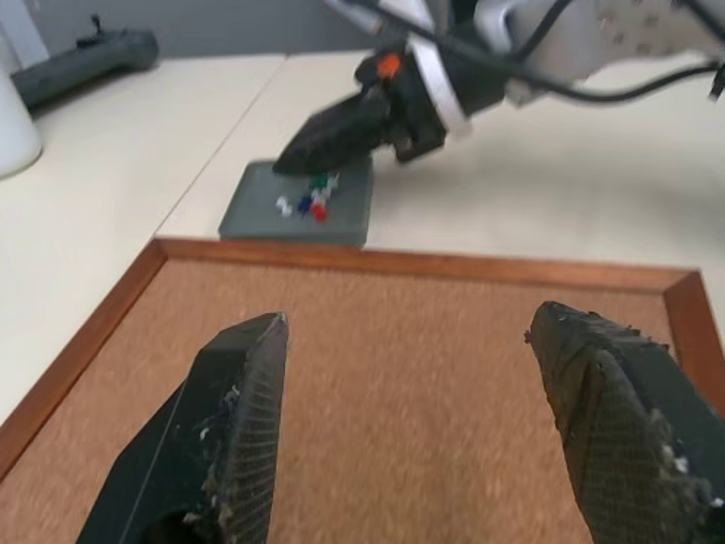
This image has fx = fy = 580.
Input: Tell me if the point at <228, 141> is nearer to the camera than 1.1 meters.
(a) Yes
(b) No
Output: (a) Yes
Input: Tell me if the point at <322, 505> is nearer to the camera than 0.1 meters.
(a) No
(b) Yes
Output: (a) No
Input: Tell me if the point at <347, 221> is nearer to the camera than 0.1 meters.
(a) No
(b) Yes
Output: (a) No
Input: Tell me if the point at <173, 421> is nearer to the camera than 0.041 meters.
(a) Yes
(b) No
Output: (b) No
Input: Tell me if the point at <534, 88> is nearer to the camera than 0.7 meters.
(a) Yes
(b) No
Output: (a) Yes
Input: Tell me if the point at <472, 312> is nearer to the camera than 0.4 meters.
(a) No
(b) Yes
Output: (b) Yes
